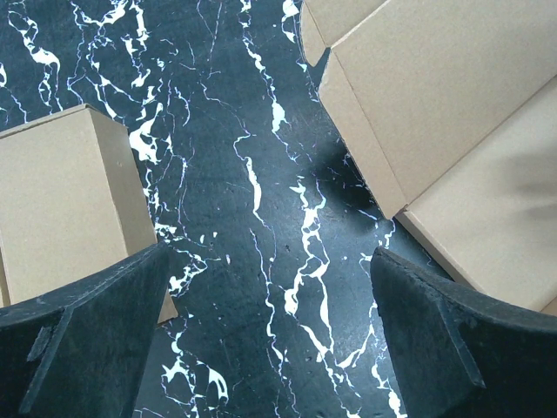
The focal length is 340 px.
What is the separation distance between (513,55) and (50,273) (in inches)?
14.64

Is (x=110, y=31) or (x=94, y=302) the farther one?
(x=110, y=31)

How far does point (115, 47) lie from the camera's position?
32.9 centimetres

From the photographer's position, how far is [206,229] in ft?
0.970

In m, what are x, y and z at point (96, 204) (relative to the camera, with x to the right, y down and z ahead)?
(-0.132, -0.005, 0.254)

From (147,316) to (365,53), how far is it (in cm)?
18.1

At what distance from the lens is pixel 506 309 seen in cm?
8.0

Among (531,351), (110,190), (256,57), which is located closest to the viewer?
(531,351)

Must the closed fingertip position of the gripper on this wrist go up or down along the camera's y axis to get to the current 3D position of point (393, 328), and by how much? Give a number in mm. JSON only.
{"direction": "down", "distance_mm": 23}

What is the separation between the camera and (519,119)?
0.956 feet

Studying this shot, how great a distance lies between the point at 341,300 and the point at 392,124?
0.143 meters

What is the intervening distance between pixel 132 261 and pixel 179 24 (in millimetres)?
291

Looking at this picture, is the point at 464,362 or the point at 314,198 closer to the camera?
the point at 464,362

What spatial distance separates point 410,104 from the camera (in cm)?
22.4

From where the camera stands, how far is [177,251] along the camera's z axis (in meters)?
0.294

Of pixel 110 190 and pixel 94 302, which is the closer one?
pixel 94 302

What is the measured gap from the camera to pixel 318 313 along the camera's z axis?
27.9 centimetres

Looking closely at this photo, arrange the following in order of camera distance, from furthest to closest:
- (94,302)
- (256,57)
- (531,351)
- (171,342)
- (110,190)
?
(256,57)
(171,342)
(110,190)
(94,302)
(531,351)

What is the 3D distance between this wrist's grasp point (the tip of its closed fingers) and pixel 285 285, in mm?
142

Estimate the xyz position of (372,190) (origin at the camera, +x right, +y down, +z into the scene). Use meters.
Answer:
(0.067, -0.014, 0.226)

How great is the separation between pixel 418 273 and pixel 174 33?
12.74 inches

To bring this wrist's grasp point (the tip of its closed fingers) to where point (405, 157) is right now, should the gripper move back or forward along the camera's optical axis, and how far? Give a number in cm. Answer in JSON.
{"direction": "forward", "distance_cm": 8.9}

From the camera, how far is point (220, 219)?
0.296 metres

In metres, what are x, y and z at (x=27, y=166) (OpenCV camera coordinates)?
(-0.190, -0.035, 0.262)

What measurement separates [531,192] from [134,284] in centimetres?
31.4

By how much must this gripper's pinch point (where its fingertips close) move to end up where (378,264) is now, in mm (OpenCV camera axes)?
(45, 3, -11)

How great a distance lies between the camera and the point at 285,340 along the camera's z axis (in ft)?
0.909
